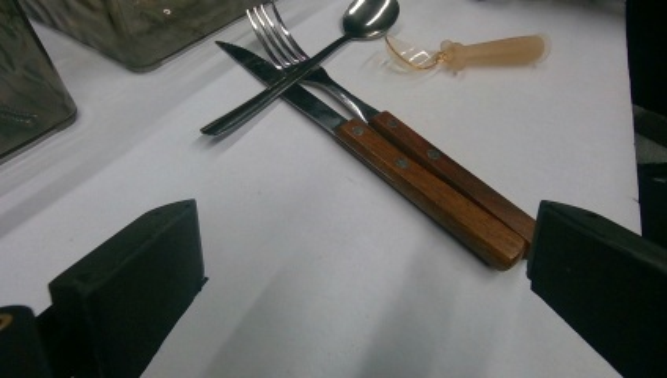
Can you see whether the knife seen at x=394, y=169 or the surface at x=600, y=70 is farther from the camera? the surface at x=600, y=70
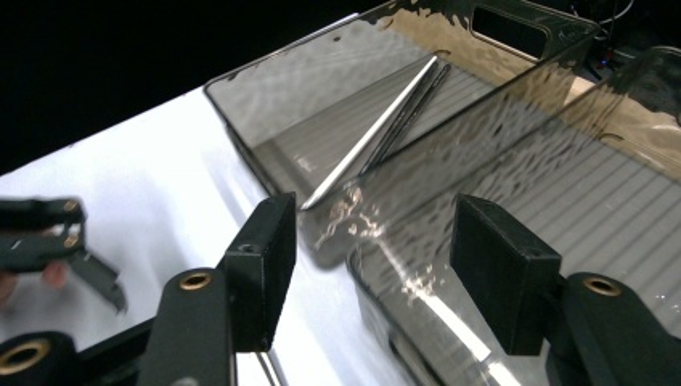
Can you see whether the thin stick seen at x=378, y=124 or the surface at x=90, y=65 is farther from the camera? the surface at x=90, y=65
